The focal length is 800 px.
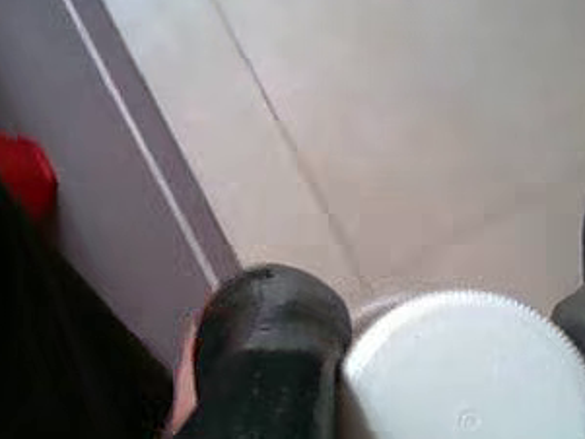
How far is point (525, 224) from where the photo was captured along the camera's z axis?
25.67 inches

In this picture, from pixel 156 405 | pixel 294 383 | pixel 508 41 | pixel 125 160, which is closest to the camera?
pixel 294 383

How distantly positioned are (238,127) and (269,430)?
2.224ft

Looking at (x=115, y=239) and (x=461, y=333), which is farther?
(x=115, y=239)

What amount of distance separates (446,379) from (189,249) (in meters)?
0.674

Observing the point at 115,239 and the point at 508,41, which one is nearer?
the point at 508,41

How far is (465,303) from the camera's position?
0.080 m

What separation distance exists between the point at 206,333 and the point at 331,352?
0.046 ft

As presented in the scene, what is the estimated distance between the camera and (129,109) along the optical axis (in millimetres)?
762

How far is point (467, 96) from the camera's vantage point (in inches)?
26.45

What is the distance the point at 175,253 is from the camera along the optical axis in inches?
29.34

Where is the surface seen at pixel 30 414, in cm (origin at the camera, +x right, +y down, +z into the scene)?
(-13.1, 9.9, 41.1)

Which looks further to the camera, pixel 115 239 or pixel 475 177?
pixel 115 239

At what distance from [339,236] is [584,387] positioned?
62.7cm

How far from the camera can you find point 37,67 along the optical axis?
78.9cm

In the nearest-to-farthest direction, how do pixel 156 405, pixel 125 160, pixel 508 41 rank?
pixel 156 405 < pixel 508 41 < pixel 125 160

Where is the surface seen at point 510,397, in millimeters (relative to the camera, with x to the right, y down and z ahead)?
(21, 17, 74)

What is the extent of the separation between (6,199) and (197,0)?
41.6 centimetres

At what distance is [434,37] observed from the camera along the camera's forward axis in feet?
2.235

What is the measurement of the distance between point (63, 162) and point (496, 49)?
41.4 cm

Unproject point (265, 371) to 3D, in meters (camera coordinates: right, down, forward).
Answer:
(-0.002, 0.014, 0.071)

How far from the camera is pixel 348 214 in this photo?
699mm

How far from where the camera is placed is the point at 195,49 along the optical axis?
0.745 metres
